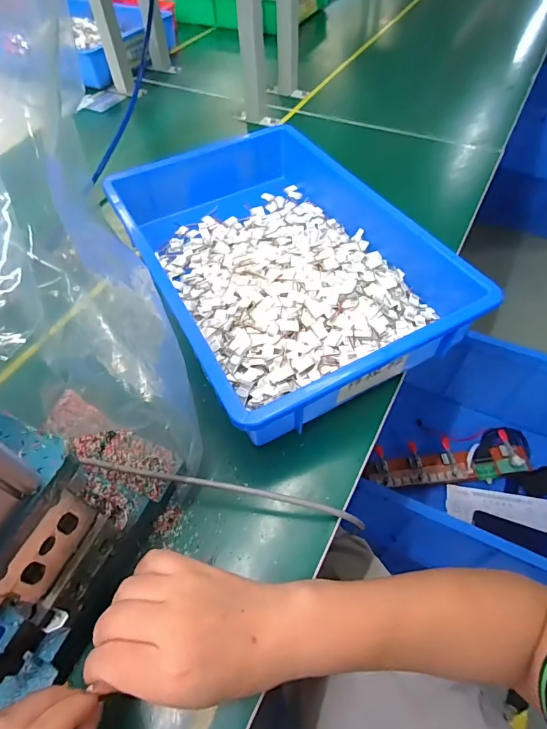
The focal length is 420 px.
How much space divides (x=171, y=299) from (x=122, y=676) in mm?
300

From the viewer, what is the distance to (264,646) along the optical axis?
269mm

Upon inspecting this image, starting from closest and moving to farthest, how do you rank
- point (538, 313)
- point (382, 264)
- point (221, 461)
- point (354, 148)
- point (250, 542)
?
point (250, 542) < point (221, 461) < point (382, 264) < point (538, 313) < point (354, 148)

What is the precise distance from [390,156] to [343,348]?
157.7 cm

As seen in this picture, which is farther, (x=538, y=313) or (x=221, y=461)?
(x=538, y=313)

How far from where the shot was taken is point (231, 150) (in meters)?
0.625

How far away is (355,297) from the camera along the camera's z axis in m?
0.462

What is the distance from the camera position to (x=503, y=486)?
87.6 centimetres

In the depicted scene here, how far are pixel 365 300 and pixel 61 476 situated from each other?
35.1 cm

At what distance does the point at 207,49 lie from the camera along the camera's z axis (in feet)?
3.593

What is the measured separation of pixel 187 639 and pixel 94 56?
102.4cm

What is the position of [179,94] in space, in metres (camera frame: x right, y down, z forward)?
(-0.196, -0.568, 0.878)

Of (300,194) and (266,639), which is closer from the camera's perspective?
(266,639)

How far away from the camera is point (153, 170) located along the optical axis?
57.9 cm

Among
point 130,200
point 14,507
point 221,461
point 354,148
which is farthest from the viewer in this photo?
point 354,148

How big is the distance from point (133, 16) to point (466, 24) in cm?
175.7

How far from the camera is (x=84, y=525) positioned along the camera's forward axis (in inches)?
10.78

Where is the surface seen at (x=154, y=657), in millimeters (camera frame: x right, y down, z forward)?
(-71, 175, 250)

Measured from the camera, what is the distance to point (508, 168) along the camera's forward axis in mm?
1494

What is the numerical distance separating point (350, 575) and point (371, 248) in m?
0.403

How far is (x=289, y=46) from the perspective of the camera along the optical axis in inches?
30.33

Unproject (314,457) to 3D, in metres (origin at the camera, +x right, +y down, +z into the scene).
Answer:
(0.039, 0.090, 0.404)

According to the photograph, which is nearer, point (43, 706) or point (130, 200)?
point (43, 706)
